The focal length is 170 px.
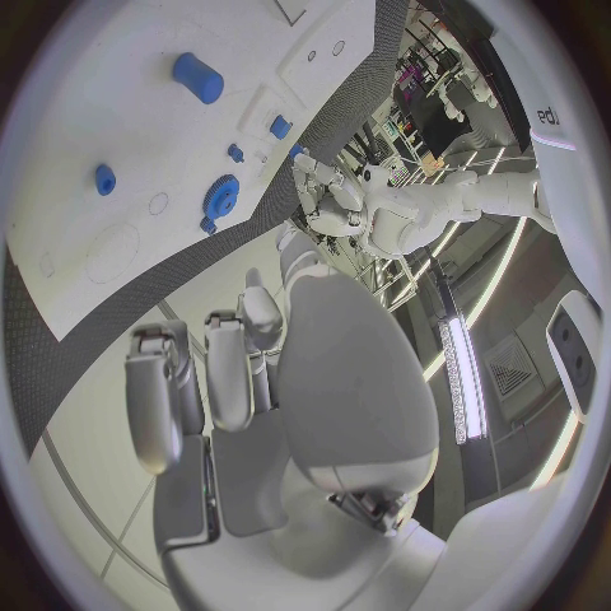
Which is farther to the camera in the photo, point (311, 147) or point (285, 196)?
point (285, 196)

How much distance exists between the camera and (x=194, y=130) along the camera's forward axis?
110 millimetres

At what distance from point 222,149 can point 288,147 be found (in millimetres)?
167

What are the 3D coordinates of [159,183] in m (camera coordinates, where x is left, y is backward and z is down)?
(0.136, -0.119, -0.096)

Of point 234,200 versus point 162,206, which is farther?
point 234,200

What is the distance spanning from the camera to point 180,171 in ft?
0.434

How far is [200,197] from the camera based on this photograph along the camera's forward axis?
19.2cm

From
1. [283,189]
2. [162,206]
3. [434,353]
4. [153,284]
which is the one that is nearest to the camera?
[162,206]

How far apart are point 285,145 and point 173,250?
242 mm

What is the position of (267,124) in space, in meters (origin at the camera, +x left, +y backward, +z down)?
(0.041, -0.175, -0.191)

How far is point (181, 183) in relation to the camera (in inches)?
5.75

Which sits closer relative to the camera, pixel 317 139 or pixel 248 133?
pixel 248 133

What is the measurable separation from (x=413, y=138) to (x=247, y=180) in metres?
5.802

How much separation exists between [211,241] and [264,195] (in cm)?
15.1

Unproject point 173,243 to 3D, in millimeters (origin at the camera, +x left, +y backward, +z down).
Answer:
(184, -208, -73)

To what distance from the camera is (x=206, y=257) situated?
14.00 inches

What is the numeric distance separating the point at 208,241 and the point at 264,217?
0.232m

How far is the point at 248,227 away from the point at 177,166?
33.4 centimetres

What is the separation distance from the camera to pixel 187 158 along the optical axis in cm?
12.9

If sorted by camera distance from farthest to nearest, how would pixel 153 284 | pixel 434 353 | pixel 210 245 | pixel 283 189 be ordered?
pixel 434 353 → pixel 283 189 → pixel 210 245 → pixel 153 284

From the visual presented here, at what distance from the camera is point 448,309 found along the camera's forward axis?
531 mm

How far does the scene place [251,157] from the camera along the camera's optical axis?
21.8 cm

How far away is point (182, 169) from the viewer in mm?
134
